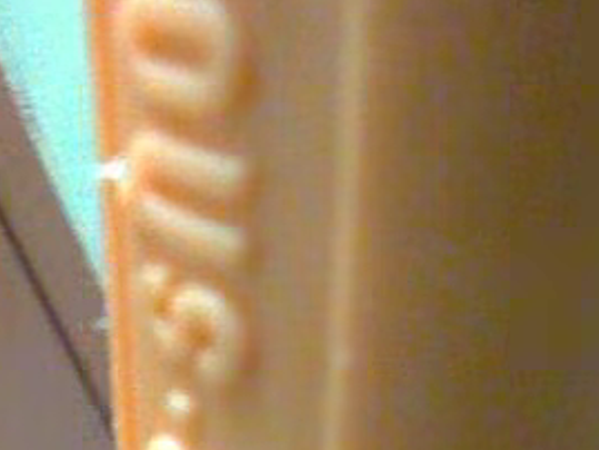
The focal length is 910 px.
- From this vantage point, how far off is point (226, 10)?
- about 5.4 cm
- So how far is point (226, 10) from point (372, 65)?
- about 1.0 cm
- Range to point (181, 406)?
- about 6.3 cm
- how far away is point (491, 194) from the camera in this shot
- about 5.0 cm
